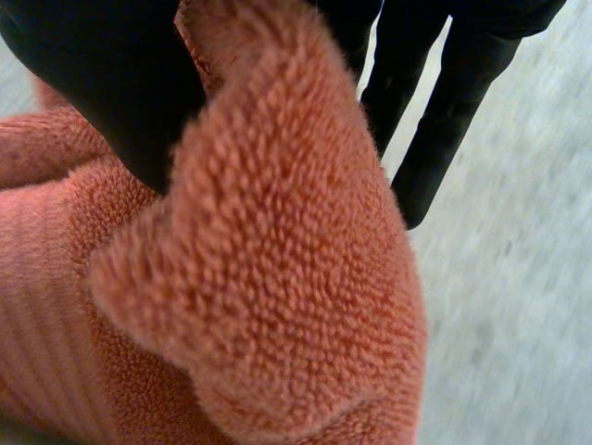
the point at (430,156) depth estimate: 128 mm
farthest of the point at (527,98) and the point at (456,355): the point at (527,98)
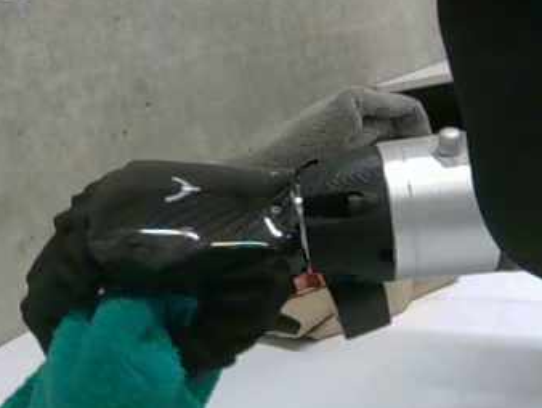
the point at (276,81) depth estimate: 1333 mm
farthest of the point at (441,116) and the point at (509,317): the point at (441,116)
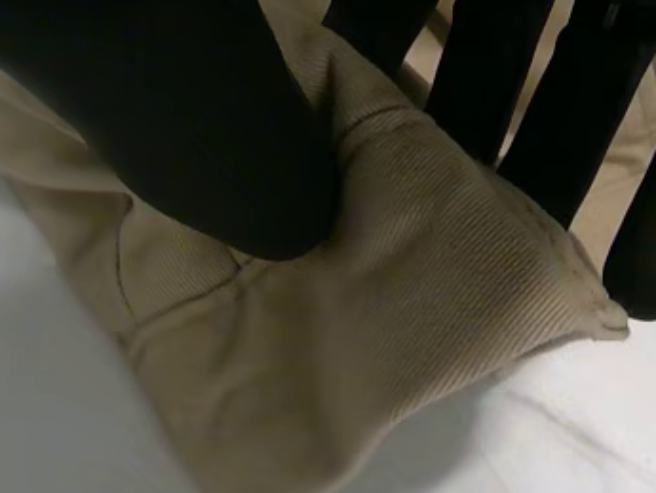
the point at (620,362) depth estimate: 238 mm
farthest of the point at (617,396) and the point at (398,450): the point at (617,396)
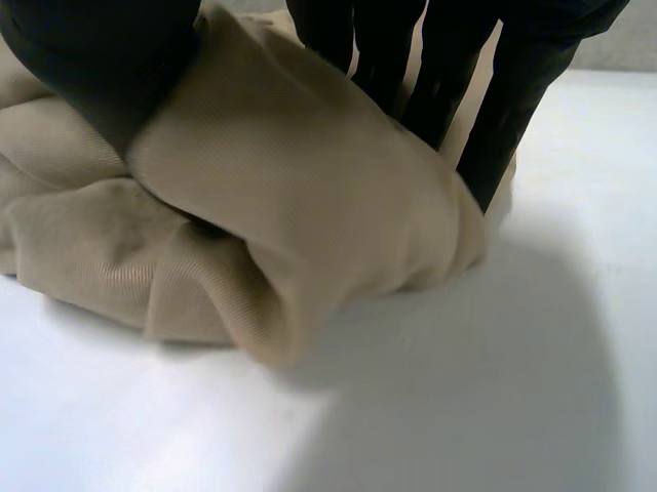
the point at (638,194) depth estimate: 182 mm
farthest of the point at (616,180) and the point at (627,70): the point at (627,70)
